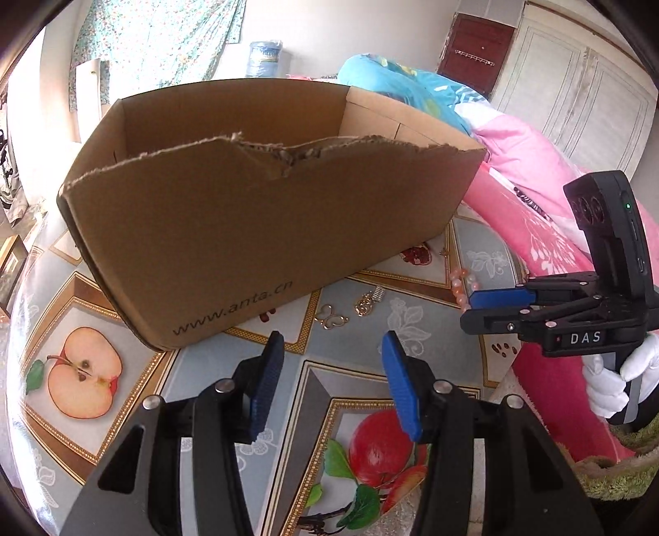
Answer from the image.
What distance is the small gold pendant seen at (367,303) from the camera at, in cm? Leave out the unit.
16.5
Which of the spot at (496,221) and the cardboard box seen at (255,231) is at the front, depth-wise?
cardboard box seen at (255,231)
Is the spot at (392,69) more than 100 centimeters from where the picture was taken? Reply YES or NO.
NO
